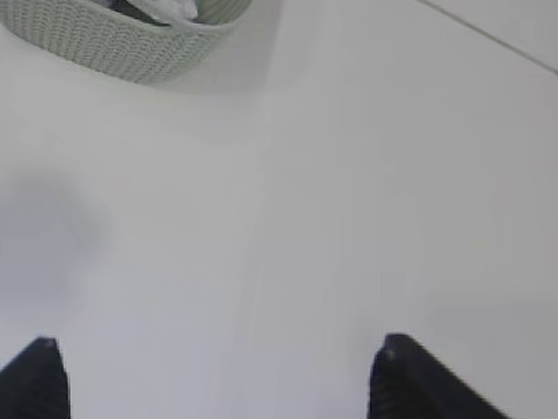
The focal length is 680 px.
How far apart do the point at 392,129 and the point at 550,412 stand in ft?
0.729

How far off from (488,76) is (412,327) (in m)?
0.235

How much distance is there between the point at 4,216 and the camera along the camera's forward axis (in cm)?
35.7

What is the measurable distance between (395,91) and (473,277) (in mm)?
147

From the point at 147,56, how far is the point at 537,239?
329 mm

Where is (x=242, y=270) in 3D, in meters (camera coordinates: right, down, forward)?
(-0.022, 0.037, 0.412)

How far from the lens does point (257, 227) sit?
426 mm

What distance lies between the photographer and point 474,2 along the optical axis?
0.598 meters

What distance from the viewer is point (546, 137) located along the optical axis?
1.897 ft

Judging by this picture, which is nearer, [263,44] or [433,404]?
[433,404]

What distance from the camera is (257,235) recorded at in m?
0.424

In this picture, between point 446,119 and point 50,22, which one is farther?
point 446,119

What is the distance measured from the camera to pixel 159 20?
0.371 metres

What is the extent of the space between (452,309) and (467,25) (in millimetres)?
253

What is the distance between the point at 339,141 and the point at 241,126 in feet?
0.245

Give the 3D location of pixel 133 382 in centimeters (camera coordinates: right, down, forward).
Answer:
(-7.8, 9.3, 36.0)

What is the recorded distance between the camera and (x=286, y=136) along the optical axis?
18.15 inches

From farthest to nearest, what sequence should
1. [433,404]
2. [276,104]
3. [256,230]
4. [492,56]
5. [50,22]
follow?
[492,56]
[276,104]
[256,230]
[50,22]
[433,404]

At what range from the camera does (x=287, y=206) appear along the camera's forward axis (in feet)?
1.451

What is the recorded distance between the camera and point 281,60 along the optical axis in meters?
0.481

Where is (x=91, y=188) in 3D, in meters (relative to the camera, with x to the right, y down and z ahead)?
(-0.108, -0.012, 0.385)

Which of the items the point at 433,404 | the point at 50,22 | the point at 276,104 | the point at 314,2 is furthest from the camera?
the point at 314,2
